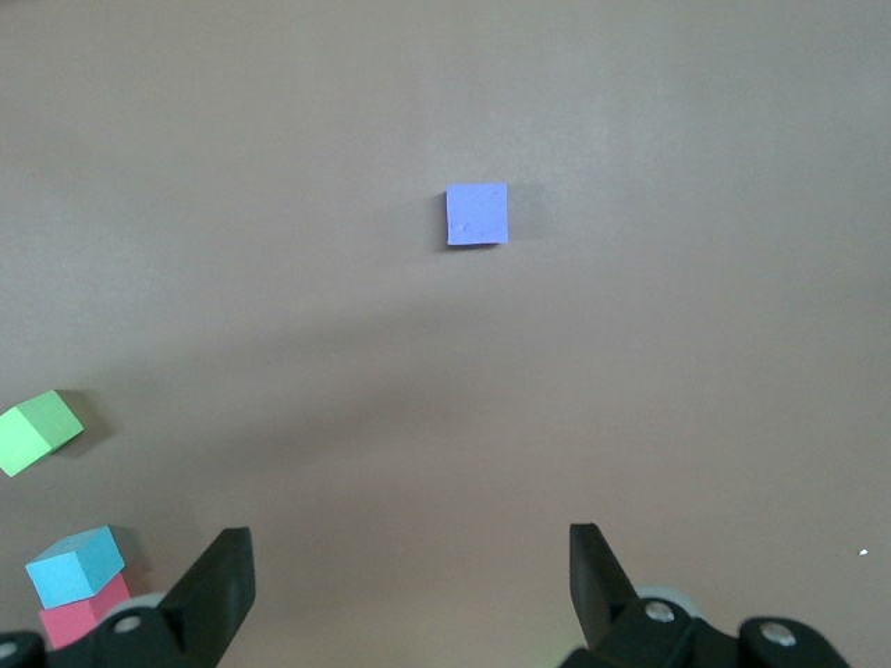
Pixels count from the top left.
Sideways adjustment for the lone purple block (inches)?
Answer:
1.7 inches right
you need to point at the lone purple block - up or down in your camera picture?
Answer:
Up
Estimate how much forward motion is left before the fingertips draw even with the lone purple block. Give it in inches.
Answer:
15.3 inches
